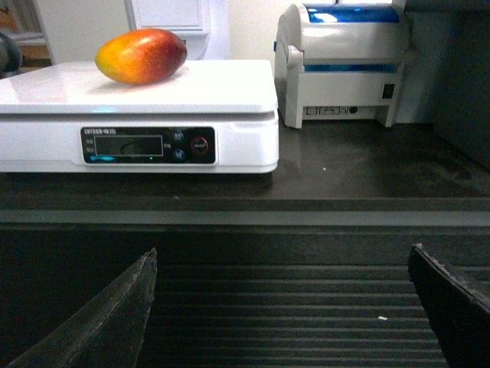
Lining up the fingers on the mango at x=145, y=55 means moving them 12.8 centimeters to the left and 3.0 centimeters up.
Lining up the fingers on the white printer at x=341, y=54 means moving them 11.0 centimeters to the right and 2.1 centimeters up.
